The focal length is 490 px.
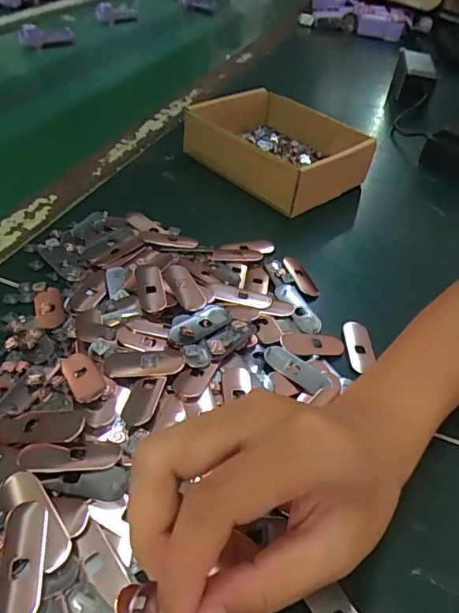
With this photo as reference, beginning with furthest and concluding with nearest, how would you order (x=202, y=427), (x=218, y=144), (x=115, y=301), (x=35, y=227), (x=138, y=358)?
(x=218, y=144)
(x=35, y=227)
(x=115, y=301)
(x=138, y=358)
(x=202, y=427)

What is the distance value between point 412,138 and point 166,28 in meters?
0.840

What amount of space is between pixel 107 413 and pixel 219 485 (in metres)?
0.136

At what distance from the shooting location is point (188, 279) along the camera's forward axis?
36.2 centimetres

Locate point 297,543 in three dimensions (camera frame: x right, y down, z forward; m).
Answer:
(0.024, 0.083, 0.171)

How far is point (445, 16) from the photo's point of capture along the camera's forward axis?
1.157m

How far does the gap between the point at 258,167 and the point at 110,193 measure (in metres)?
0.145

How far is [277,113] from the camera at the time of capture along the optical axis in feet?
1.920

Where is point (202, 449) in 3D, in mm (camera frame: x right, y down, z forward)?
(-9, 49, 167)

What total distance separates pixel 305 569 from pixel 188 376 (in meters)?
0.145

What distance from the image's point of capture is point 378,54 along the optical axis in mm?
1071

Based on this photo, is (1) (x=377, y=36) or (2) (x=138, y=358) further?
(1) (x=377, y=36)

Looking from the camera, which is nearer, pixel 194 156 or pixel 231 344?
pixel 231 344

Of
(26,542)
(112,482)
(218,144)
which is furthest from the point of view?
(218,144)

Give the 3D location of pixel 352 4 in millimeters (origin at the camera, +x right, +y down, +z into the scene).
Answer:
(271, -667, 1074)

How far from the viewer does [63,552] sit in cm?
22.1

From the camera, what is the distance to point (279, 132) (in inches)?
23.64

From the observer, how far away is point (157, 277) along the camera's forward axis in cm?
35.9

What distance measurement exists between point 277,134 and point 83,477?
0.474 m

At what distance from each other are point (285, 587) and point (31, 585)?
0.118m

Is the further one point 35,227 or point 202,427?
point 35,227

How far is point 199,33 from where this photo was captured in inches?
45.84

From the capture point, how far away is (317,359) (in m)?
0.337
